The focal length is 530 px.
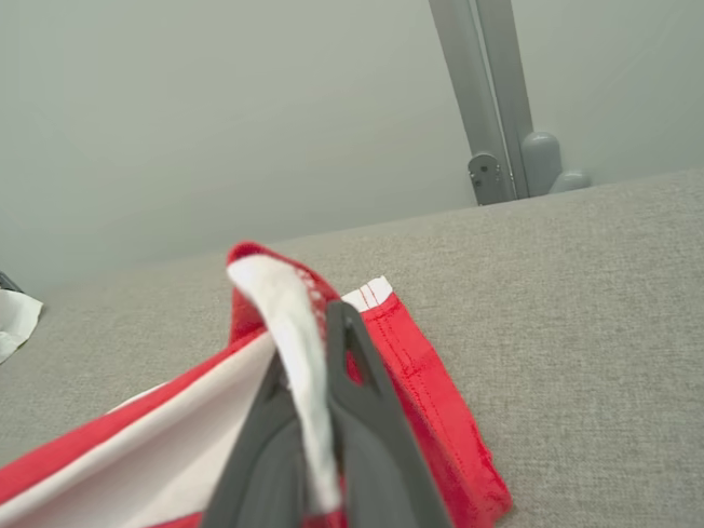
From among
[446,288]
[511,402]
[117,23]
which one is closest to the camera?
[511,402]

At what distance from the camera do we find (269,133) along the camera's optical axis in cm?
62.1

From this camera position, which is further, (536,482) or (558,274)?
(558,274)

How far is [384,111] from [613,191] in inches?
12.02

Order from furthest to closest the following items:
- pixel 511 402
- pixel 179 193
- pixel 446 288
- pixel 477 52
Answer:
pixel 179 193 → pixel 477 52 → pixel 446 288 → pixel 511 402

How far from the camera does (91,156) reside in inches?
27.63

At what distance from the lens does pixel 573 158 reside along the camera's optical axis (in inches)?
22.16

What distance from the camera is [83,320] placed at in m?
0.41

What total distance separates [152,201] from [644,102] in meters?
0.59

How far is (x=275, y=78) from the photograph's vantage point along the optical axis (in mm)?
577

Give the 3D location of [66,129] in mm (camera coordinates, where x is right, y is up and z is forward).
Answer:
(-381, 181, 681)

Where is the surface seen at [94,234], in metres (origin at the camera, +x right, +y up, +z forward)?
(-0.405, 0.046, 0.805)

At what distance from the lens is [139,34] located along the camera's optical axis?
0.58 m

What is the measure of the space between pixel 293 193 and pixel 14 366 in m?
0.37

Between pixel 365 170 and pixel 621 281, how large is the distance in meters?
0.40

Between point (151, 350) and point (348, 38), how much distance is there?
1.197ft

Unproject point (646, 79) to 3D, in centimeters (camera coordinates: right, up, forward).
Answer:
(26.2, 16.5, 50.0)

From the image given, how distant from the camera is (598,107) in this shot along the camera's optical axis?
524mm

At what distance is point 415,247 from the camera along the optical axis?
1.084 feet

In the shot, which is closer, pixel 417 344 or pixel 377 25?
pixel 417 344

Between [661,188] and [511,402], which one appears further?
[661,188]

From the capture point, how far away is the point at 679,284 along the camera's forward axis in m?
0.24

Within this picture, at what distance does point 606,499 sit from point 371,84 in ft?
1.52
